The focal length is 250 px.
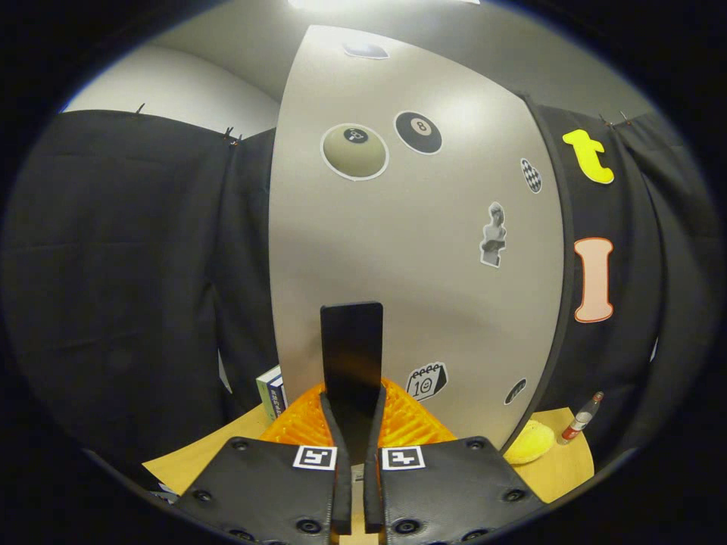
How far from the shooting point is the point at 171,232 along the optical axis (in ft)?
2.522

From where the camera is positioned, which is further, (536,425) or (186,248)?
(186,248)

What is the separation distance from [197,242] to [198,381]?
671 mm

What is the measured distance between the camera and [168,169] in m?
0.727

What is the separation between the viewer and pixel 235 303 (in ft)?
3.007

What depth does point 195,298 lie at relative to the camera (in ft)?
2.748

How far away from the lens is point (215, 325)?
0.901 meters

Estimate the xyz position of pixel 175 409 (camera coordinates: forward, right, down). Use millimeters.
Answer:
(617, -754, 612)

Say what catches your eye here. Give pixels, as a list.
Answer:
- dark upright handle (351, 356)
- small bottle (580, 418)
- box (271, 393)
- shoe cabinet door (416, 250)

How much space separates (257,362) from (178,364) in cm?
34.3

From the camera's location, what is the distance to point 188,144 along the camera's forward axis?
79.5 cm

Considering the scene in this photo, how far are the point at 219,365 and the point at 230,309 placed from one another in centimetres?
31.0

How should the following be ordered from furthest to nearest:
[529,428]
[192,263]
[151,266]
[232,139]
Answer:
[232,139] > [192,263] > [151,266] > [529,428]

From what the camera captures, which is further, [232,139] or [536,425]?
[232,139]

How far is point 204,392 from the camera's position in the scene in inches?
30.29

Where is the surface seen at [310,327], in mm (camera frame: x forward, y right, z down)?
(129, -29, 34)

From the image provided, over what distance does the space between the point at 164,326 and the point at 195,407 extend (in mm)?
411

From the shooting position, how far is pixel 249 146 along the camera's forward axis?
96.8 cm
